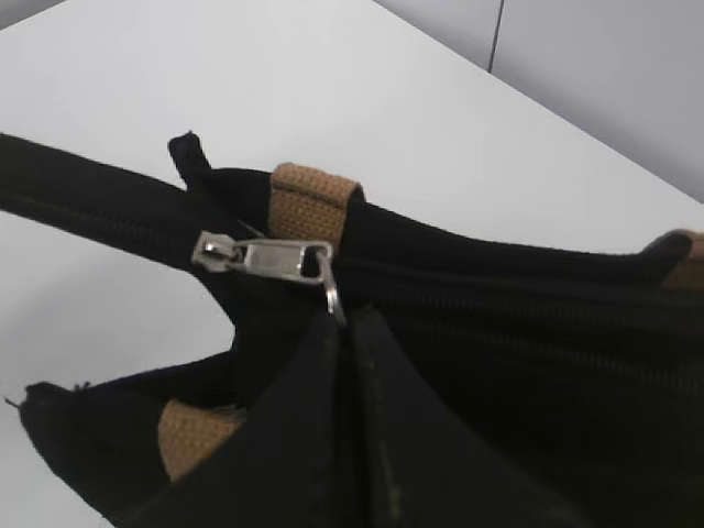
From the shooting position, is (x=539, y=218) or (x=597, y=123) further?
(x=597, y=123)

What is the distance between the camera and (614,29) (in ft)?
1.297

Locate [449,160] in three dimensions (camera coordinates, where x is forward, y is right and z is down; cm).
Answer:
(43.4, 7.6, -6.8)

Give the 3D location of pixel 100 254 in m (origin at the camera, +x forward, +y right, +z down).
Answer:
(0.396, -0.185, 0.008)

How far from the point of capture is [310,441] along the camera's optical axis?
0.235 feet

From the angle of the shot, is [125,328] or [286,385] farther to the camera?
[125,328]

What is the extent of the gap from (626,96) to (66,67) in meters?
0.500

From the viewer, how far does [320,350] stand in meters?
0.098

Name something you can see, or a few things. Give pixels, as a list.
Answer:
- zipper slider (264, 260)

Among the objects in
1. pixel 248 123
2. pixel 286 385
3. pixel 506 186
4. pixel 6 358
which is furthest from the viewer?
pixel 248 123

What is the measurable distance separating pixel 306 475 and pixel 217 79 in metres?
0.488

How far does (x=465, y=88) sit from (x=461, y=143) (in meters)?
0.068

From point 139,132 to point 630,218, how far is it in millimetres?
399

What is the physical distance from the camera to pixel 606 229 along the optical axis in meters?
0.387

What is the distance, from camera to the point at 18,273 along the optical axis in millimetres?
390

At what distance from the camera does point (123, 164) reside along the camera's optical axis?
1.466ft

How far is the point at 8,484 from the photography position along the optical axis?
309 millimetres

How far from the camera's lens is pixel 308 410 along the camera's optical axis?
8.0 centimetres
